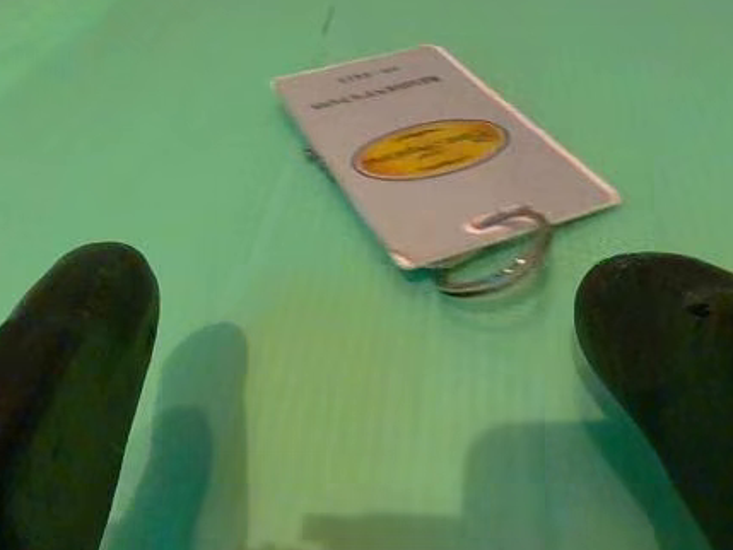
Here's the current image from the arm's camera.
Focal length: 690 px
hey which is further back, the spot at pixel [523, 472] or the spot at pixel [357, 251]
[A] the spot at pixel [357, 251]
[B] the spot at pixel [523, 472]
[A]
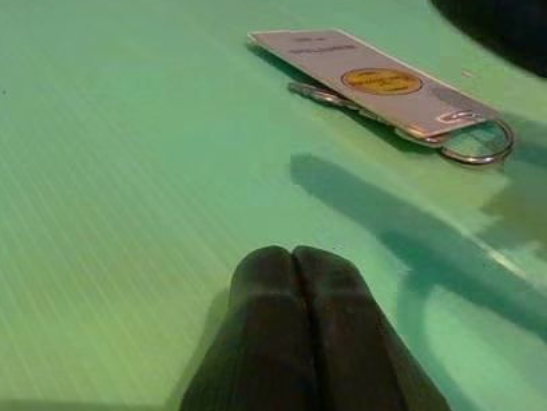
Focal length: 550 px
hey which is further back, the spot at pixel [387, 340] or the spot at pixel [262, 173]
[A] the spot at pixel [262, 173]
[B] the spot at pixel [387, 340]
[A]
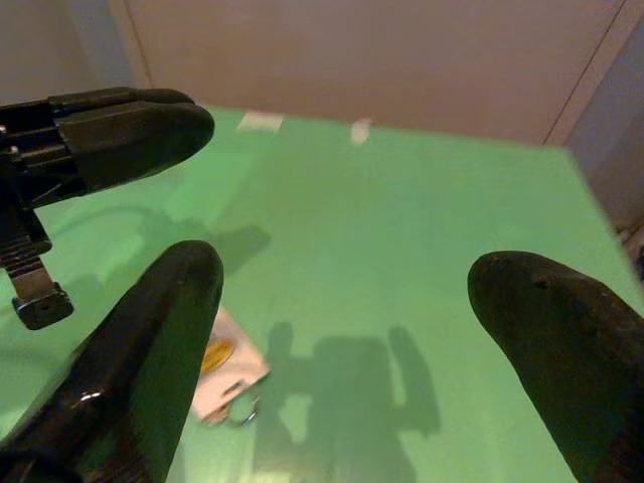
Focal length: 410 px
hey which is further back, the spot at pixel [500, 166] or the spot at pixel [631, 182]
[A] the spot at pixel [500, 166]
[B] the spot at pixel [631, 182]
[B]
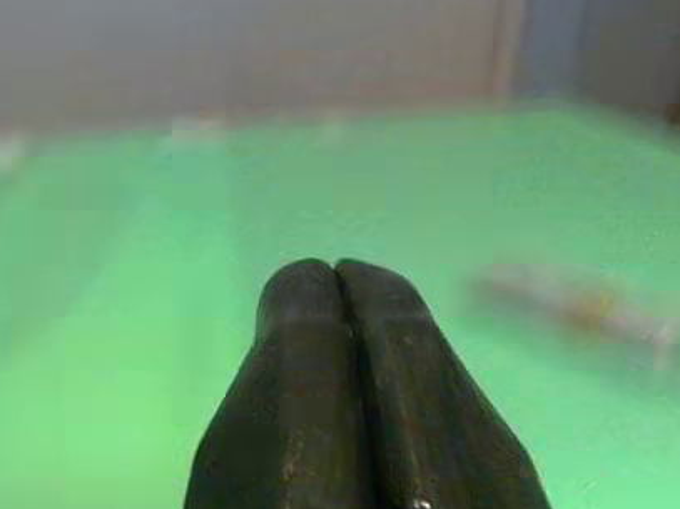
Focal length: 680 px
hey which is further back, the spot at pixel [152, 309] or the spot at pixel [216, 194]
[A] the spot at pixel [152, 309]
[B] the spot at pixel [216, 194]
[B]
